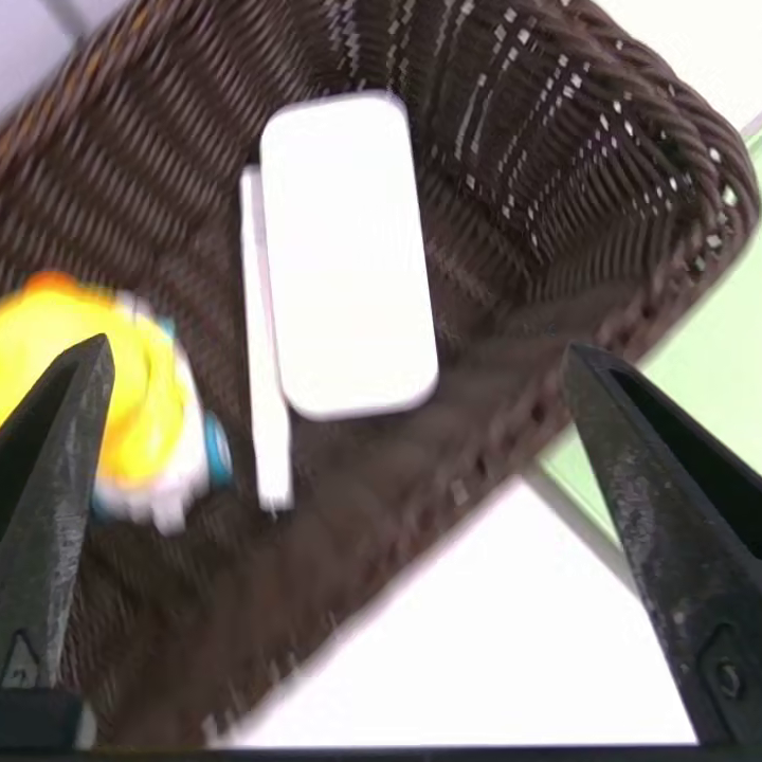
To grasp the flat white box at (349, 255), what opening width is needed, in centimetres? Round it. Tell me briefly. Answer: Best guess: 6 centimetres.
which is deeper the yellow duck toy at (143, 398) or the flat white box at (349, 255)
Answer in a sentence. Answer: The flat white box is more distant.
distance camera the thin white stick at (262, 350)
Measure in centimetres. Round it. Answer in a sentence. Answer: Its depth is about 29 centimetres.
